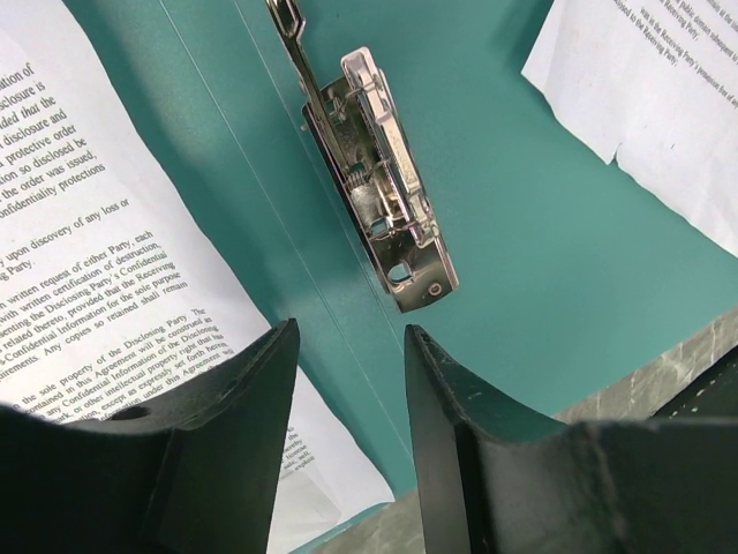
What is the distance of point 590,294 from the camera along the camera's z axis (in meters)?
0.227

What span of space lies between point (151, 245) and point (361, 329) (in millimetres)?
90

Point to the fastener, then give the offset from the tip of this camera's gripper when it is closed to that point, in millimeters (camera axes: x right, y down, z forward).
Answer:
(385, 221), offset (13, -40, 24)

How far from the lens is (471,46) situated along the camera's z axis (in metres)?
0.164

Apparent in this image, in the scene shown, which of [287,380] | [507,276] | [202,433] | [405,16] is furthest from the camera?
[507,276]

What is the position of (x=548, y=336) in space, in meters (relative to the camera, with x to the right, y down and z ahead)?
(0.092, 0.029, 0.230)

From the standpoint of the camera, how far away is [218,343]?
182 millimetres

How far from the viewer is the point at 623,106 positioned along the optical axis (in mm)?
190

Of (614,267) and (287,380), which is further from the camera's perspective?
(614,267)

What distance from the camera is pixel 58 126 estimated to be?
0.140 m

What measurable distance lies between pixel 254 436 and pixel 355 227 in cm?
9.6

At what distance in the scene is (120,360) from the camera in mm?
174

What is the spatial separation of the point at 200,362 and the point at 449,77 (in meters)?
0.148

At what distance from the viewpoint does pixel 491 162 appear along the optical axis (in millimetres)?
184

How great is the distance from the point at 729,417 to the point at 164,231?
368mm

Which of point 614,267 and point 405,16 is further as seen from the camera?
point 614,267

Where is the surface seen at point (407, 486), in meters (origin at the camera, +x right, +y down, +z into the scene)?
(0.022, 0.113, 0.245)

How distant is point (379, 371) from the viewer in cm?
21.0
